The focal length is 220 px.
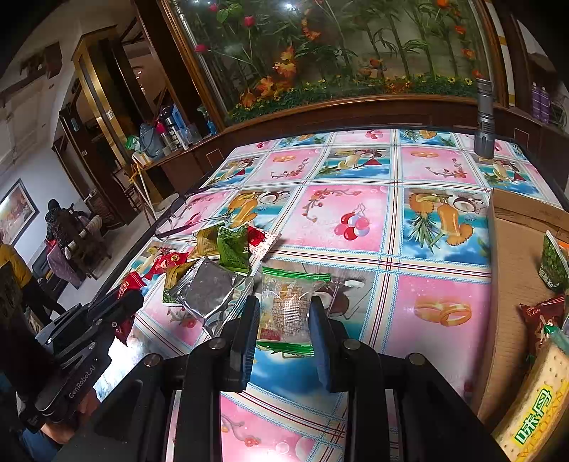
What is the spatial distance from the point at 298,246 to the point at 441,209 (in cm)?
18.2

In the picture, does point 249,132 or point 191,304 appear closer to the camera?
point 191,304

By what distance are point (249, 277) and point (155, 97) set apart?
226.6cm

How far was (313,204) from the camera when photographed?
29.6cm

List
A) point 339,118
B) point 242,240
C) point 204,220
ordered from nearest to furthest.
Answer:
point 242,240, point 204,220, point 339,118

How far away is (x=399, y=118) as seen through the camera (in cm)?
86.9

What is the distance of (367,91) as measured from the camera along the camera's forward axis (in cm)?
87.8

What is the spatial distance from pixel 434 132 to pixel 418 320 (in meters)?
0.432

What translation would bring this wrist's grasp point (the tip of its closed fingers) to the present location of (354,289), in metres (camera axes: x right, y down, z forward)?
(0.063, 0.002, 0.053)

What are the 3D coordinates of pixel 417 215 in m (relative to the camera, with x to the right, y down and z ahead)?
(0.157, -0.034, 0.215)

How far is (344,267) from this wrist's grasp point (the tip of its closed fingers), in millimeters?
96

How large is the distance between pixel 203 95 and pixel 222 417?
5.154 feet

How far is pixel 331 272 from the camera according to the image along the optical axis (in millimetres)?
204

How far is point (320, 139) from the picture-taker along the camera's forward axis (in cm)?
45.7

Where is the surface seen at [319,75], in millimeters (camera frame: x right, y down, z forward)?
(213, -937, 926)

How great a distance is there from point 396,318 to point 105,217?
423.7 cm

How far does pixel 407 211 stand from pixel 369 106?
3.273 feet

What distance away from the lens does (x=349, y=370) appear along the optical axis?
0.216 ft

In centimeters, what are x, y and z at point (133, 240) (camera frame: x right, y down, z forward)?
(-191.0, -5.9, 237.7)

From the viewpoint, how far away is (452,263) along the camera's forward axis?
0.520ft

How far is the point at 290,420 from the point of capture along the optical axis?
0.120 meters

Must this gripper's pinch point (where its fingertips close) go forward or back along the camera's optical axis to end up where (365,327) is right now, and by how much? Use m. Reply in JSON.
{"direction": "forward", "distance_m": 0.025}

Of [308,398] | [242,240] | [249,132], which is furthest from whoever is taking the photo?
[249,132]

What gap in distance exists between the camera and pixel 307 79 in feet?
3.151

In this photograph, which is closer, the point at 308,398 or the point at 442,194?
the point at 308,398

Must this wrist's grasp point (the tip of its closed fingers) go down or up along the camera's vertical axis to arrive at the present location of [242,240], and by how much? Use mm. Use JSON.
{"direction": "up", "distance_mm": 42}
